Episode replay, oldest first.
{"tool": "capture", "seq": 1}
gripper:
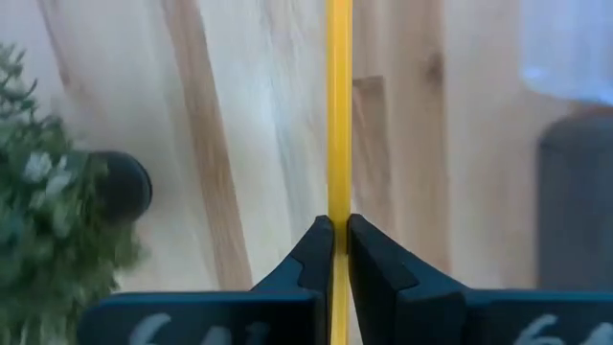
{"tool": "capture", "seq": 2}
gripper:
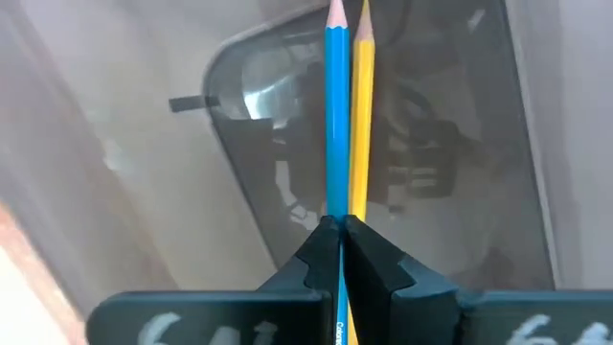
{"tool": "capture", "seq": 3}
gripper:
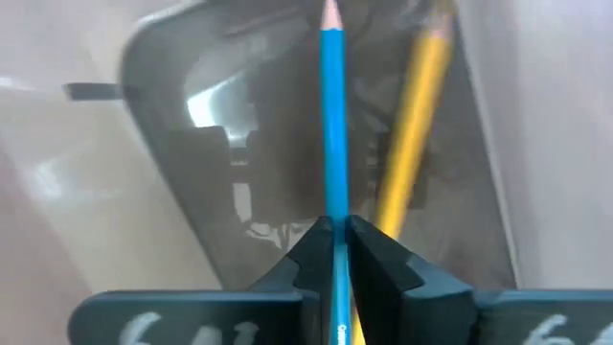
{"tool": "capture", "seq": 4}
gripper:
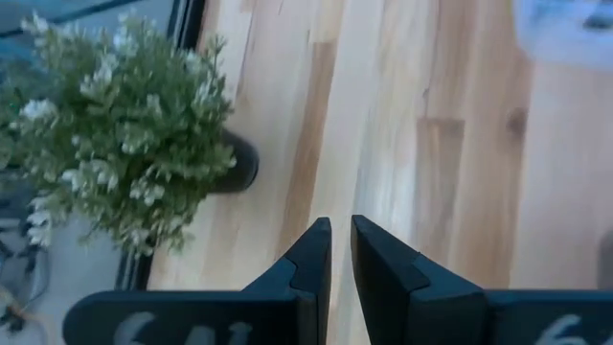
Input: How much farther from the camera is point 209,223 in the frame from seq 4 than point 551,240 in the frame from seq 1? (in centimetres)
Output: 12.9
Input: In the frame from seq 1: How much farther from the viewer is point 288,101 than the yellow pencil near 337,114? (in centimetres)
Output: 15.2
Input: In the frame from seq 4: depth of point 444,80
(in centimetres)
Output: 27.3
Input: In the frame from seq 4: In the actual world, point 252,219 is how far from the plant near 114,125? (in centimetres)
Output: 19.0
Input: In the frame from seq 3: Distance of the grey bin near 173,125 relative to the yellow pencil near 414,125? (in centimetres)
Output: 9.2
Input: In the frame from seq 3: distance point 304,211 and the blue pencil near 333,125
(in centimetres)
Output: 4.4
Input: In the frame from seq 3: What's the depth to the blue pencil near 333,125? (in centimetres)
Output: 10.0
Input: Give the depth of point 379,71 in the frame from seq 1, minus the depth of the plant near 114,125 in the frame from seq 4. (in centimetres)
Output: 4.7
